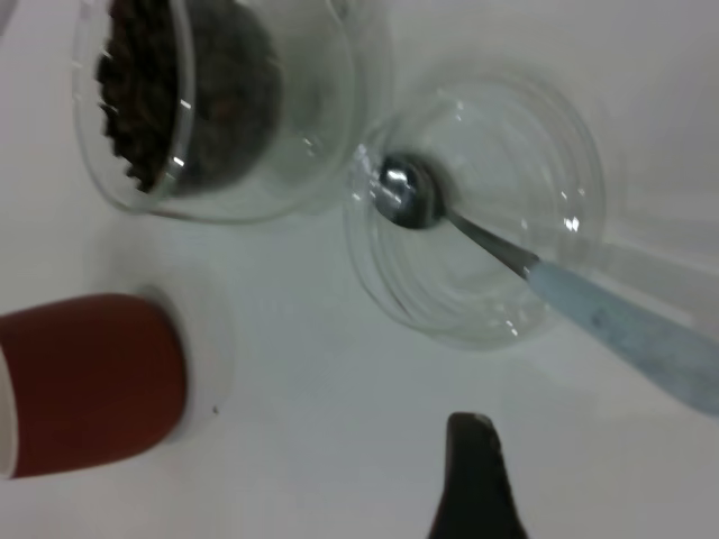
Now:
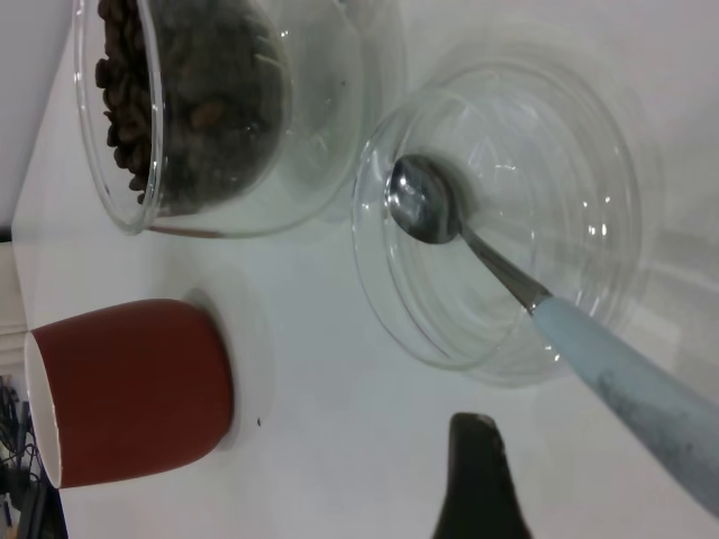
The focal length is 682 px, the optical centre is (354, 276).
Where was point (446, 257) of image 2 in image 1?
[427, 241]
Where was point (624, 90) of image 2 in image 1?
[594, 100]
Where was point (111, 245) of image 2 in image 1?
[43, 245]
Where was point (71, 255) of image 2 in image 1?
out of view
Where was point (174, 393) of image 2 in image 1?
[133, 381]
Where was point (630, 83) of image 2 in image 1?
[600, 95]
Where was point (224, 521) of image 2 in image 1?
[165, 516]
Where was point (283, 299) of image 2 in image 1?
[252, 288]
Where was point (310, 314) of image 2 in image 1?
[281, 301]
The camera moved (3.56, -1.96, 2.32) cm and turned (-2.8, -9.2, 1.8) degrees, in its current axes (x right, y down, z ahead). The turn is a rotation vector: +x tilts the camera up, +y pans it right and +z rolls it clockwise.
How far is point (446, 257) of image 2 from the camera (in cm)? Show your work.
Match in image 1: (427, 241)
Lens distortion: small
With the camera's turn undone = (427, 241) rotated by (2.8, 9.2, -1.8) degrees = (539, 202)
Parallax in x = 539 - 446 = 93 px
Pixels from centre = 539 - 354 = 185 px
Depth = (focal length * move right - pixels from centre * move ahead) / parallax = (682 * 3.56 - 185 * 2.32) / 93 = (2427.92 - 429.2) / 93 = 1998.72 / 93 = 21.5 cm
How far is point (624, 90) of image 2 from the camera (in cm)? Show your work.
Match in image 1: (594, 100)
Lens distortion: small
With the camera's turn undone = (594, 100) rotated by (2.8, 9.2, -1.8) degrees = (724, 39)
Parallax in x = 724 - 624 = 100 px
Pixels from centre = 724 - 354 = 370 px
Depth = (focal length * move right - pixels from centre * move ahead) / parallax = (682 * 3.56 - 370 * 2.32) / 100 = (2427.92 - 858.4) / 100 = 1569.52 / 100 = 15.7 cm
